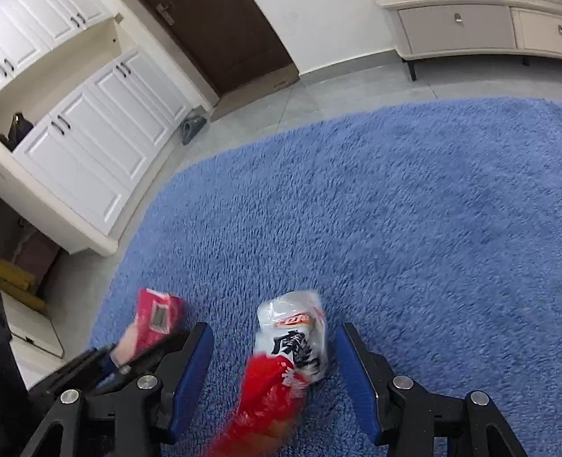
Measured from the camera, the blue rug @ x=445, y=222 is 5.1 inches away.
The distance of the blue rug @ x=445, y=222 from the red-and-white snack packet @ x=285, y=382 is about 4.4 inches.
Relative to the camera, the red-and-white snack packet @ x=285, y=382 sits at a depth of 3.8 inches.
